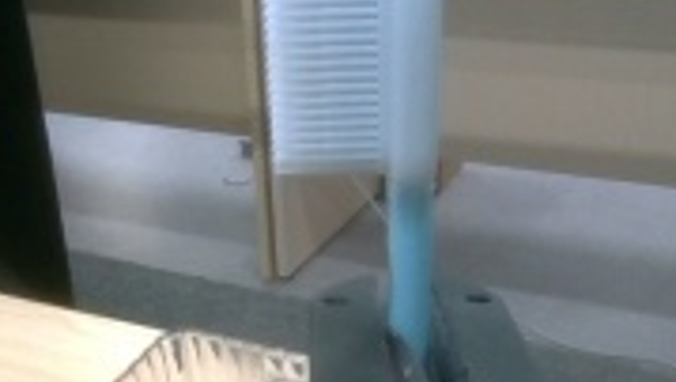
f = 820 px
Q1. How far is the upright toothbrush at (394, 122) from the spot at (572, 293)?
A1. 1.67 m.

Q2. How far is the spot at (606, 32) from the spot at (236, 122)?
A2. 0.71 m.

Q3. How far is the spot at (160, 81) from the spot at (523, 315)?
A3. 0.86 m.

Q4. How far is the spot at (432, 85) from the spot at (583, 28)?
A4. 1.32 m.

Q5. What's the range from the camera to the upright toothbrush at (394, 122)?
A5. 0.09 m.

